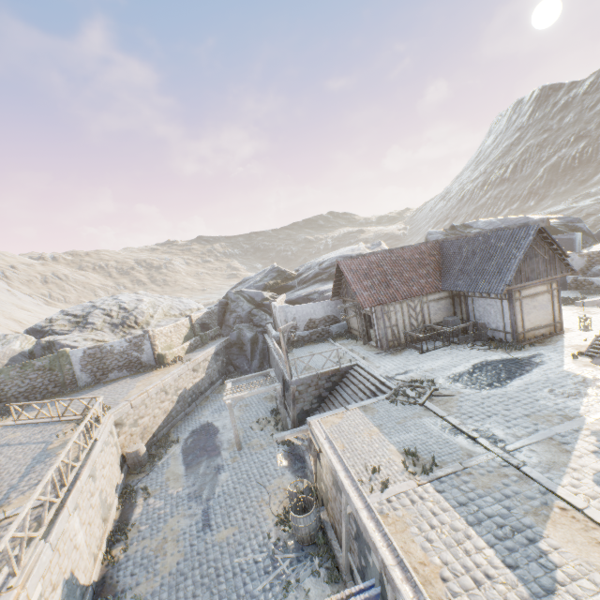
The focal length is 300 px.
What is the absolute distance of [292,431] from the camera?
1205 centimetres

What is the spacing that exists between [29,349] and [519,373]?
34758 mm

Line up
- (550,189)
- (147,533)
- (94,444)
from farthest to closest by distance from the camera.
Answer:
1. (550,189)
2. (94,444)
3. (147,533)

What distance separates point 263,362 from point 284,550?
19.3 metres

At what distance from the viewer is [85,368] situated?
23.3 metres

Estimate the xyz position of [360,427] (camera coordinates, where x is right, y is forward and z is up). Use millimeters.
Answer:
(2205, 10938, -4666)

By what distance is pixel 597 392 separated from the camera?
1030 cm

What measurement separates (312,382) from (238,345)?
588 inches

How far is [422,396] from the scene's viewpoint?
12.3m

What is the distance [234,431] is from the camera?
16.5 meters

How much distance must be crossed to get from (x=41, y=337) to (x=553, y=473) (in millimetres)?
37114

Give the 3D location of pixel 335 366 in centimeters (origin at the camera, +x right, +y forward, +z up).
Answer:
(200, 1708, -376)

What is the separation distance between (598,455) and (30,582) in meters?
14.4

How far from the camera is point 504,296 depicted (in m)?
15.4

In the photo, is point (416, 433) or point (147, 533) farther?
point (147, 533)

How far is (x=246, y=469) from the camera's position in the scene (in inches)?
590

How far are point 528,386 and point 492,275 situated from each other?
627 cm

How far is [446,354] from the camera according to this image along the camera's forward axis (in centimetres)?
1603

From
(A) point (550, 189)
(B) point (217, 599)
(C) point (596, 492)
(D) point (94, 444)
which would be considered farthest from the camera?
(A) point (550, 189)

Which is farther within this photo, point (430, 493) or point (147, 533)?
point (147, 533)

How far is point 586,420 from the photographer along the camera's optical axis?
902 cm

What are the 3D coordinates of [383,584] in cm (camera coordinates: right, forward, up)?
(187, 668, -634)

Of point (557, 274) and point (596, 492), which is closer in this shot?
point (596, 492)
